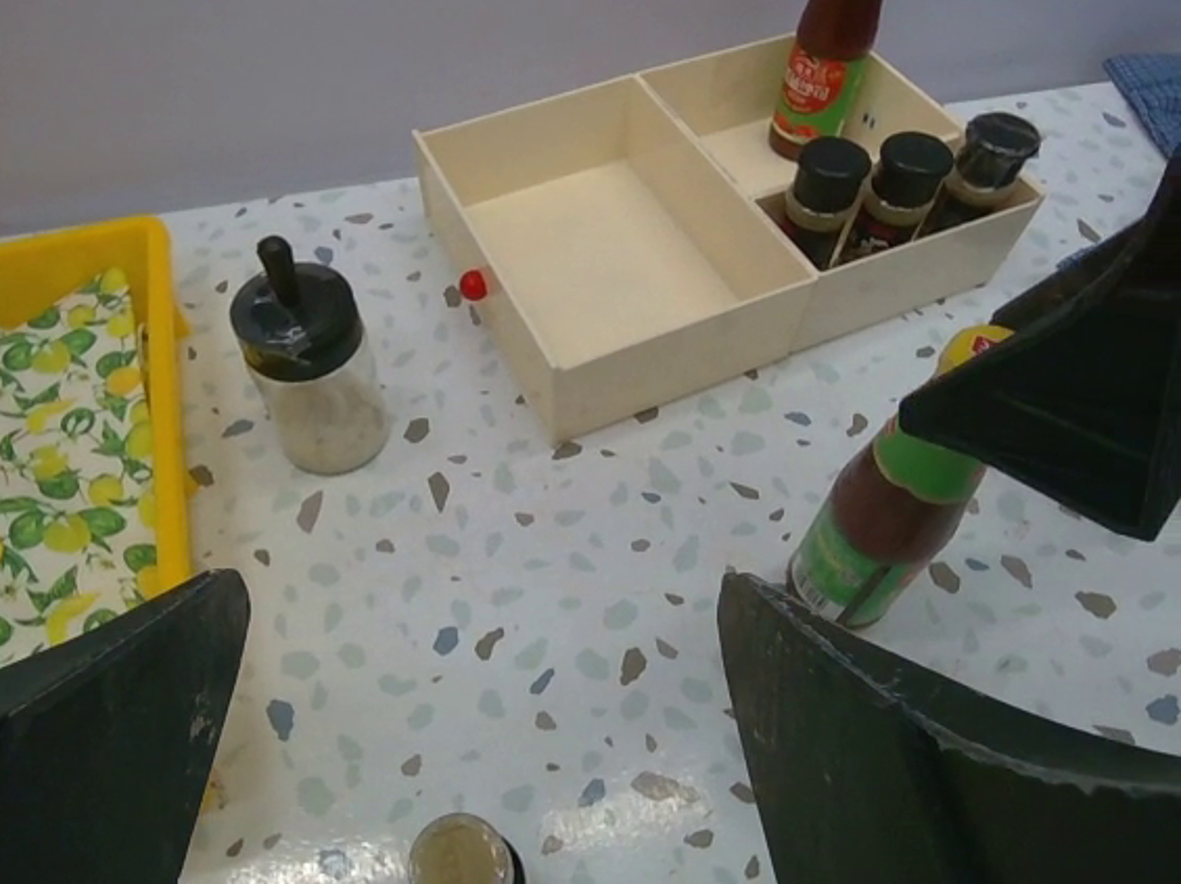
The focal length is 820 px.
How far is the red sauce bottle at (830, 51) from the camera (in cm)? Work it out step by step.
Actual span ≈ 4.9 cm
Edges: (798, 41), (866, 62)
Span in pixels = sqrt((866 - 798)^2 + (62 - 41)^2) = 71 px
Distance = focal length * actual span / span in pixels = 820 * 4.9 / 71 = 56.6 cm
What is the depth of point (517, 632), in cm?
42.3
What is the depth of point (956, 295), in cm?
55.1
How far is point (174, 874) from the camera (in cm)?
11.8
